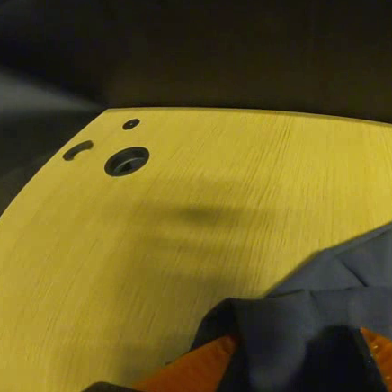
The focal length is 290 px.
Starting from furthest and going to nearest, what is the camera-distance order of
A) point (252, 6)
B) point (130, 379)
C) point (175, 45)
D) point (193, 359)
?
point (175, 45), point (252, 6), point (130, 379), point (193, 359)

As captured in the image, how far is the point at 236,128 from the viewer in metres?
0.331

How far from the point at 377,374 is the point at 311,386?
0.140 feet

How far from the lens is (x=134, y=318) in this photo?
0.599 feet

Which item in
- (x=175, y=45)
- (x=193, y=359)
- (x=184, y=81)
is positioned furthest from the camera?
(x=184, y=81)

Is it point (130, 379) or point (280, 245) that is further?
point (280, 245)

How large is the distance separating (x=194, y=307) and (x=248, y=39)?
0.268 metres

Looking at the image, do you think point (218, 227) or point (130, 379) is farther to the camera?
point (218, 227)

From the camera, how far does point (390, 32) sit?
0.175 m

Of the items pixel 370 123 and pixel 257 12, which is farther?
pixel 370 123

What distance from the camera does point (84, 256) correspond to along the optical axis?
0.235 meters

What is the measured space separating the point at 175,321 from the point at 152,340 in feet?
0.074

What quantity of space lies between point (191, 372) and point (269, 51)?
11.61 inches

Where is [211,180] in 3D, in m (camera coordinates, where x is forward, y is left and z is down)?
(0.271, -0.014, -0.017)

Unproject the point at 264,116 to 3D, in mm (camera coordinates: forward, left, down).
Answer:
(341, -80, -114)

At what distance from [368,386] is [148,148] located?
1.060 feet

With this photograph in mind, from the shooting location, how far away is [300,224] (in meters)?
0.210

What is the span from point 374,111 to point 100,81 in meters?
0.356

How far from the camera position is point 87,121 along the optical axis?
1.449 feet

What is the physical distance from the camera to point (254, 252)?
0.201m

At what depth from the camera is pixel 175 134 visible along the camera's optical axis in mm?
346

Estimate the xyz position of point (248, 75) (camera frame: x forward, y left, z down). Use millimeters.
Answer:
(289, -47, -149)

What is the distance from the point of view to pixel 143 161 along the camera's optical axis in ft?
1.040
